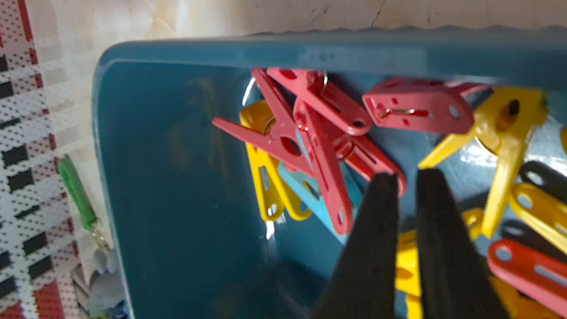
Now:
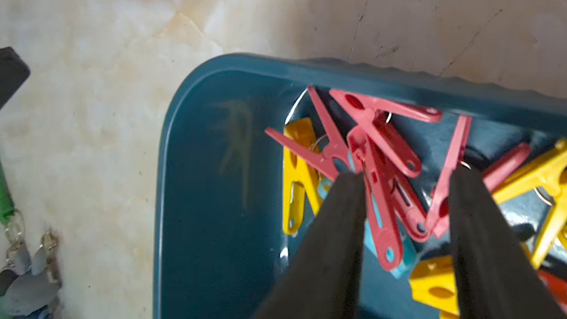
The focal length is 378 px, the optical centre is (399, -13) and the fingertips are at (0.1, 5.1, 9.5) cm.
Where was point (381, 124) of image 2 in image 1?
[319, 90]
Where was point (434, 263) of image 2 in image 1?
[399, 239]
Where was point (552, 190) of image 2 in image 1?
[490, 142]
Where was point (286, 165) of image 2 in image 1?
[249, 151]
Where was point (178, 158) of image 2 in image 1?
[117, 162]
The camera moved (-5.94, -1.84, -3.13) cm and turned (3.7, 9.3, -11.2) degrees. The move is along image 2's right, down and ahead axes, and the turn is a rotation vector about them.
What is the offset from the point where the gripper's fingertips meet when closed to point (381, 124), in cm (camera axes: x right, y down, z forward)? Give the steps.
In image 1: (319, 90)
Lens distortion: small
Without the rotation = (319, 90) rotated by (-3.7, -9.3, 11.2) degrees = (227, 98)
Disparity in x = 227 - 381 = -154 px
Pixels from centre = 227 - 399 = -172 px
Depth = (focal length * move right - pixels from centre * move ahead) / disparity = (378 * (-5.94) - (-172) * (-3.13)) / (-154) = (-2245.32 - 538.36) / (-154) = -2783.68 / (-154) = 18.1 cm
Right of the camera: about -0.9 cm
Down from the camera: about 6.2 cm
Offset = (right, down, depth) - fingertips = (-0.9, 6.2, 18.1) - (0.1, 5.1, 9.5) = (-1.0, 1.1, 8.6) cm
Is that point where the fingertips would close? no
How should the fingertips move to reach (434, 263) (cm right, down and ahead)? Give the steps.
In image 1: (399, 239)
Lens distortion: small
Without the rotation = (399, 239) rotated by (-3.7, -9.3, 11.2) degrees = (281, 271)
Disparity in x = 281 - 434 = -153 px
Pixels from centre = 281 - 399 = -118 px
Depth = (focal length * move right - pixels from centre * move ahead) / disparity = (378 * (-5.94) - (-118) * (-3.13)) / (-153) = (-2245.32 - 369.34) / (-153) = -2614.66 / (-153) = 17.1 cm
Right of the camera: about 1.6 cm
Down from the camera: about 11.7 cm
Offset = (right, down, depth) - fingertips = (1.6, 11.7, 17.1) - (0.1, 5.1, 9.5) = (1.5, 6.6, 7.6) cm
Is that point where the fingertips would close? no
